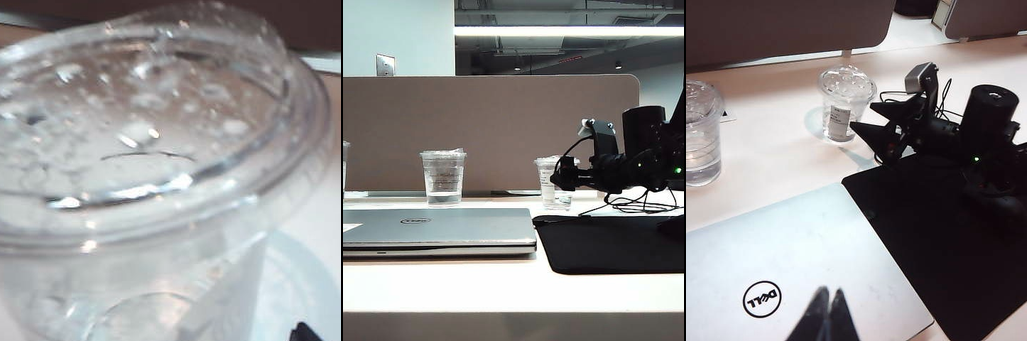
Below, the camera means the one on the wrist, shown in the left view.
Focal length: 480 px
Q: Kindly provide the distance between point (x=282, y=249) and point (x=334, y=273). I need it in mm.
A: ~23 mm
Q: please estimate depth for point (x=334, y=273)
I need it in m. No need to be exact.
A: ~0.20 m
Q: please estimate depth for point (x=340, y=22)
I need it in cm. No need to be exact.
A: ~31 cm
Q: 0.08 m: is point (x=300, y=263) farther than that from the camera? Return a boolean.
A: true
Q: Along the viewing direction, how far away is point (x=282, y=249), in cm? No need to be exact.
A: ~21 cm
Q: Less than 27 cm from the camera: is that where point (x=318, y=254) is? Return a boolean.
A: true
